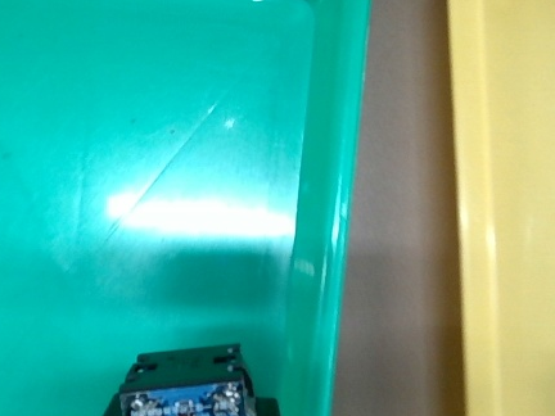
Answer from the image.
Q: Estimate depth: the surface at (478, 360). Round it.
A: 22 centimetres
Q: Under 55 centimetres from the camera, the surface at (255, 177)? Write 1 for yes and 0 for no.
A: 1
Q: What's the z-distance of the surface at (418, 378) from the camera? Round it.
A: 24 centimetres
Q: Say the depth of the surface at (77, 348). Round it.
A: 23 centimetres
Q: The surface at (64, 253): more than 10 centimetres from the lens or not? Write 1 for yes and 0 for no.
A: 1
